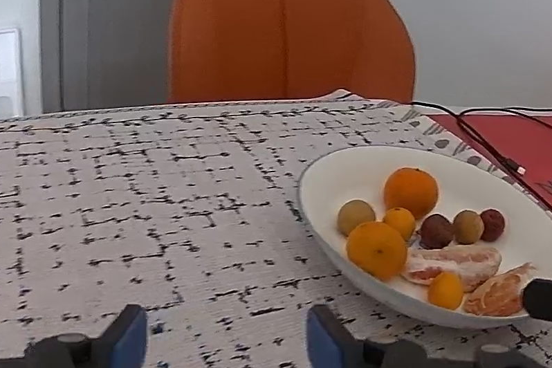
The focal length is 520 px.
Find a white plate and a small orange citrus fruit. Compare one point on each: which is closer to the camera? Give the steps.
White plate: at (339, 177), depth ≈ 38.4 cm
Small orange citrus fruit: at (374, 245), depth ≈ 29.8 cm
Compare the depths: 29.8 < 38.4
Closer: small orange citrus fruit
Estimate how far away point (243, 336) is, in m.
0.28
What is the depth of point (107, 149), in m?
0.44
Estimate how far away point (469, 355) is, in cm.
27.1
